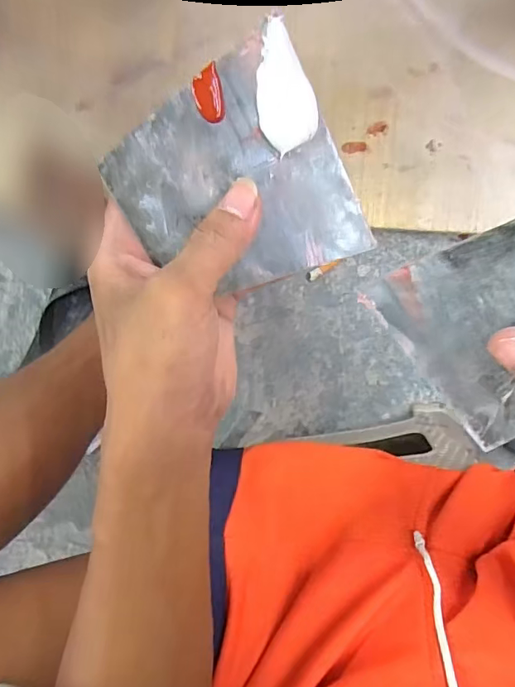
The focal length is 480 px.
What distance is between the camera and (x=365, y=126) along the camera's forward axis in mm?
504

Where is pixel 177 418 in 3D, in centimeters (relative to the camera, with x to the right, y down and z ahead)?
(-3.6, 3.4, 21.9)

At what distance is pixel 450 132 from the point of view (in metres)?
0.50

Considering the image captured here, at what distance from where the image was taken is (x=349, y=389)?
1.928ft

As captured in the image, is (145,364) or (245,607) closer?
(145,364)

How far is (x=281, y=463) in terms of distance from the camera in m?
0.46

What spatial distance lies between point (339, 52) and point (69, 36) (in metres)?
0.28

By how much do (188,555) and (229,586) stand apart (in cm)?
11.4

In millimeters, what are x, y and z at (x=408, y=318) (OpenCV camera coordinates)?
(73, -12, 234)

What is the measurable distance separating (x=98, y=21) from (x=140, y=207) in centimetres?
39.6

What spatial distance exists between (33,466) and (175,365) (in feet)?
0.77

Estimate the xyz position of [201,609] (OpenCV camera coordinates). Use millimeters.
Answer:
(-31, 146, 265)

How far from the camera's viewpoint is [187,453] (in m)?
0.23

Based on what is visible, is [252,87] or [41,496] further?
[41,496]

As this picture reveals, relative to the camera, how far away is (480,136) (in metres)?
0.50

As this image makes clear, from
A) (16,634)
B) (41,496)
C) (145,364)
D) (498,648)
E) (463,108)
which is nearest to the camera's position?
(145,364)

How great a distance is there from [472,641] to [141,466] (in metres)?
0.23

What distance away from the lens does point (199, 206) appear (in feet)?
0.73

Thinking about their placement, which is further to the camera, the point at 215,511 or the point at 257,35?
the point at 215,511

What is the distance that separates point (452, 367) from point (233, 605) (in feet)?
0.74

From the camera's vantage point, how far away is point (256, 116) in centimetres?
21.0

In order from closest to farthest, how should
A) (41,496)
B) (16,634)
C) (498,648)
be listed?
1. (498,648)
2. (16,634)
3. (41,496)

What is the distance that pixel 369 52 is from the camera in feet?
1.61
